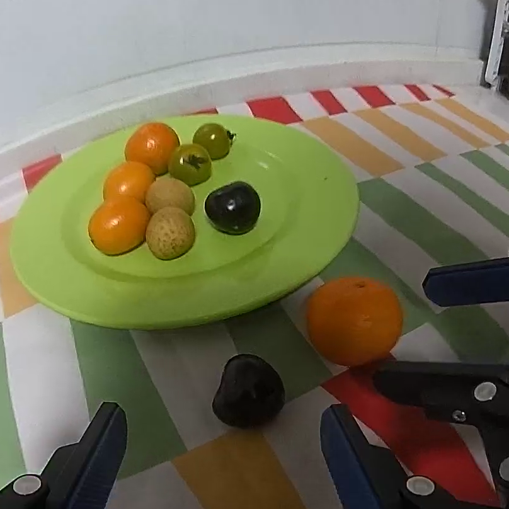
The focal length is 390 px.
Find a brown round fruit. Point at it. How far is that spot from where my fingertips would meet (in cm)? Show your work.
Where the fingertips would meet: pixel (222, 412), depth ≈ 13.1 cm
Brown round fruit: pixel (170, 235), depth ≈ 19.6 cm
Ahead = object depth - fingertip depth = 19.6 - 13.1 = 6.5 cm
Right of the fingertips ≈ -2.7 cm
Down from the fingertips ≈ -7.4 cm
Straight-line distance = √(ahead² + right² + down²) = √(6.5² + (-2.7)² + (-7.4)²) = 10.2 cm
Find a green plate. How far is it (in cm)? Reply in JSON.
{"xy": [307, 189], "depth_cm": 23.0}
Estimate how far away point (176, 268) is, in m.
0.204
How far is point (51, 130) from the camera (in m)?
0.269
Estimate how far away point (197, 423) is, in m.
0.152
